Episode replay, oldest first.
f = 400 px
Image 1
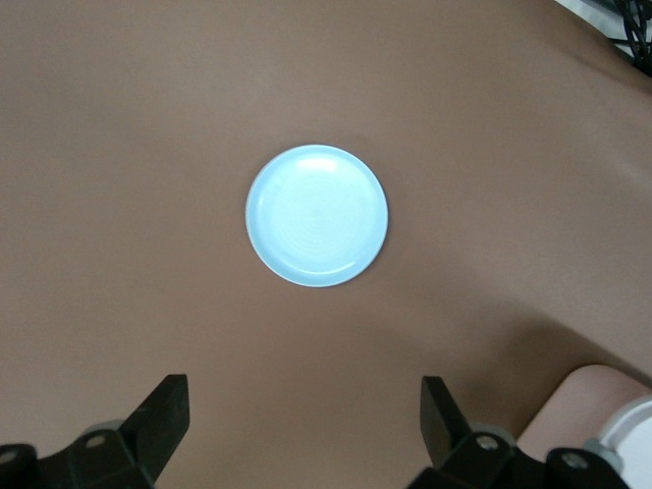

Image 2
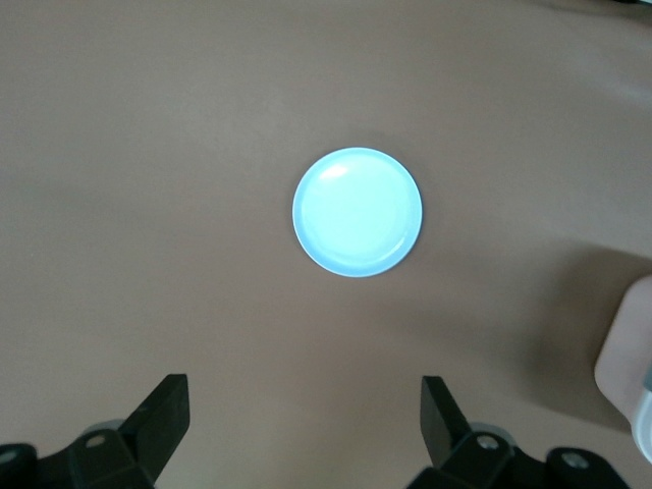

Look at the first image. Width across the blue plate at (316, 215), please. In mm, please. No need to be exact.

191

